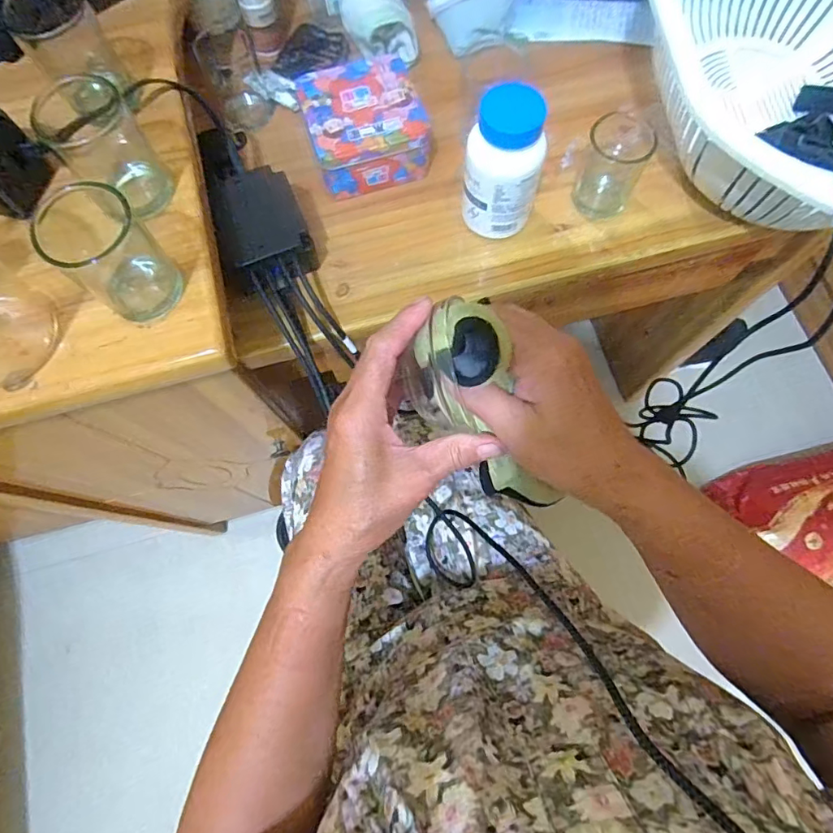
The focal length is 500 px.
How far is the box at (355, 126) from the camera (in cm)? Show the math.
Opposite edges: (349, 61), (386, 187)
True span ≈ 11.9 cm
Span in pixels = √((386 - 349)² + (187 - 61)²) = 131 px
Depth = focal length · true span / span in pixels = 500 · 11.9 / 131 = 45.4 cm
